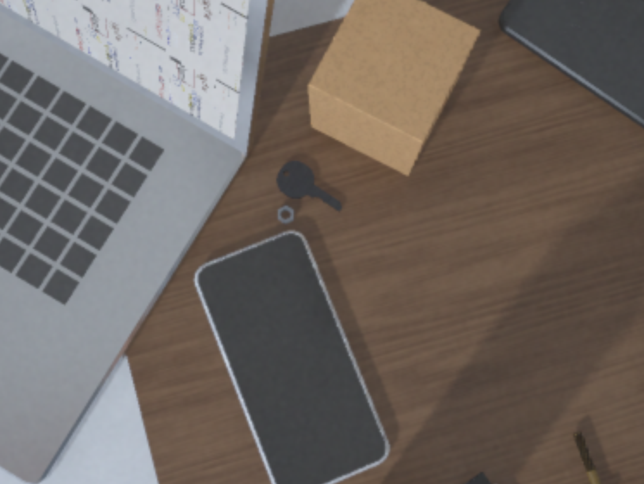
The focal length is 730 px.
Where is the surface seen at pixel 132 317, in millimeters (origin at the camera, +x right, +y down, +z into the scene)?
(-113, 45, 438)

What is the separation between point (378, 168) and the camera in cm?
46.2

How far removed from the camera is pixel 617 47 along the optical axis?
0.46 metres

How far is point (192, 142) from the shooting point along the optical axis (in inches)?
17.86

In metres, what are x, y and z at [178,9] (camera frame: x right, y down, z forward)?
(-0.072, -0.117, 0.374)

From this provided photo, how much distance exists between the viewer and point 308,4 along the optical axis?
0.48m

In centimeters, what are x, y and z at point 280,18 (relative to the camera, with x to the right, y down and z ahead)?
(-2.7, -14.5, 47.9)

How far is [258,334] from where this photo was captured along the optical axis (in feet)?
1.44

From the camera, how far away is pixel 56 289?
440mm

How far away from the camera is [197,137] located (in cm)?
45.4

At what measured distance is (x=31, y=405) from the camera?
43.1cm

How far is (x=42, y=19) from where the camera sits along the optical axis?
0.45 metres
